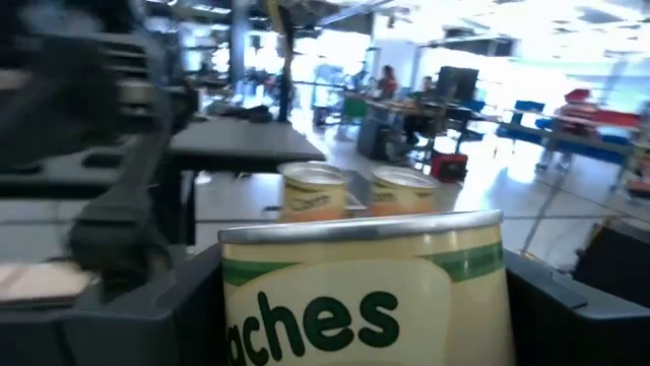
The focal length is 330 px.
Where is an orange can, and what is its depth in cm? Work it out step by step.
Location: (315, 189)
Edges: (283, 192), (347, 191)
Size in the image = √((347 − 283)² + (192 − 191)²) = 64 px
True size ≈ 5.9 cm
Distance from the camera = focal length × true size / size in the image = 330 × 5.9 / 64 = 30.4 cm
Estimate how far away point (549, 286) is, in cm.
6.7
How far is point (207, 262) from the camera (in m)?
0.08
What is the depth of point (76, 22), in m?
0.23
